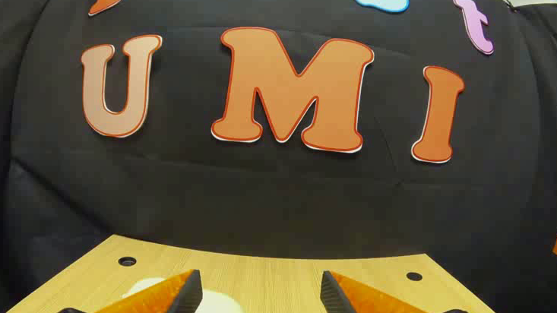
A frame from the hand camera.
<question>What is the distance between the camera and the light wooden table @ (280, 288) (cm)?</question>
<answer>around 53.9 cm</answer>
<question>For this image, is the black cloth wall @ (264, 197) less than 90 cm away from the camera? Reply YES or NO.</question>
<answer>YES</answer>
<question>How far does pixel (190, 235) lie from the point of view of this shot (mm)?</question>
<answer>around 658 mm</answer>
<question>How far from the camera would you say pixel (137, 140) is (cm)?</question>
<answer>around 59.5 cm</answer>
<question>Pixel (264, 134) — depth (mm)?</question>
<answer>around 612 mm</answer>
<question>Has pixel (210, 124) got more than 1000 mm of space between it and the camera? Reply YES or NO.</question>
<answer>NO</answer>
